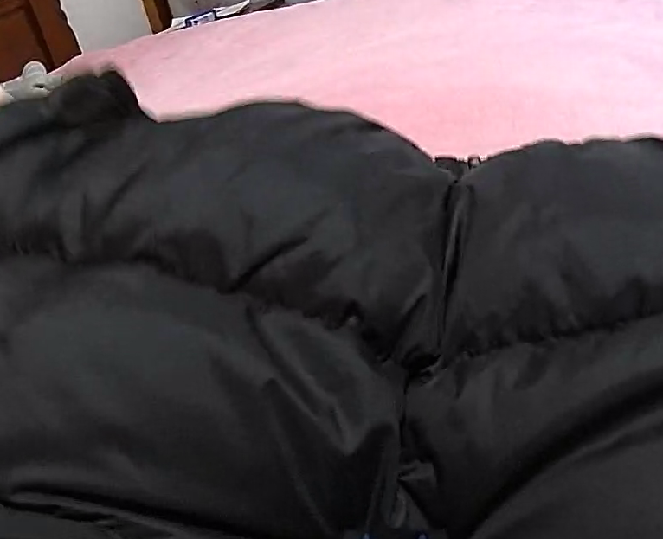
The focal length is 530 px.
[request] What's the distance between the black jacket at (306,351) and the bed at (568,48)? A rough figure will do.
[reply] 64 centimetres
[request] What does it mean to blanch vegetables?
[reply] Boil briefly, then cool in ice water.
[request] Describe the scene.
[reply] A dark, puffy quilted garment fills most of the view, lying on a soft pink surface that looks like a bed. Behind it are a pale wall, some brown wood and a few small items near the top left.
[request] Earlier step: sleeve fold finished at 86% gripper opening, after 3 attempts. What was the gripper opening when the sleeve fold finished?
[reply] 86%
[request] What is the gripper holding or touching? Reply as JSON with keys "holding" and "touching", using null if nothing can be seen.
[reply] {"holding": null, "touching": null}
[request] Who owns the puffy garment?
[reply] Can't tell from the photo.
